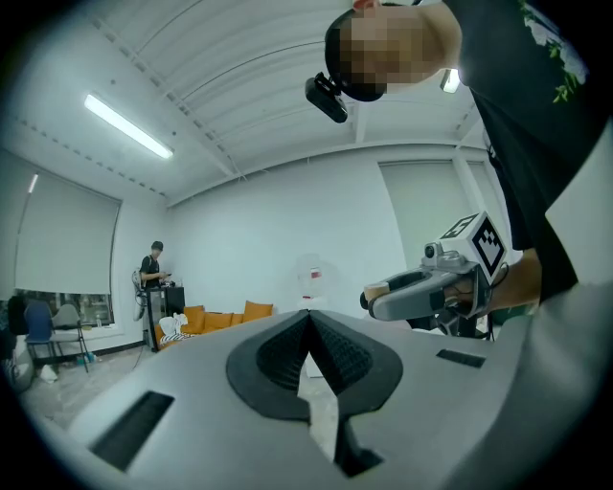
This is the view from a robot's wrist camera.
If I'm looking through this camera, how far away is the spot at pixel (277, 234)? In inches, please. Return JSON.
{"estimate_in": 79.9}
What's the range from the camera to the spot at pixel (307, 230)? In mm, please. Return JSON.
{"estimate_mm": 1957}
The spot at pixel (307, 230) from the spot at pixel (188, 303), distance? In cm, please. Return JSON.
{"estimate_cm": 260.4}
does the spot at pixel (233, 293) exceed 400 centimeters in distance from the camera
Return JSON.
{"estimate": false}
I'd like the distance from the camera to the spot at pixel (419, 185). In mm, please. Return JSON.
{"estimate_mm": 1927}
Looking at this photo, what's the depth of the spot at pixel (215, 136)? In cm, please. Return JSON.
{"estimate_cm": 154.1}
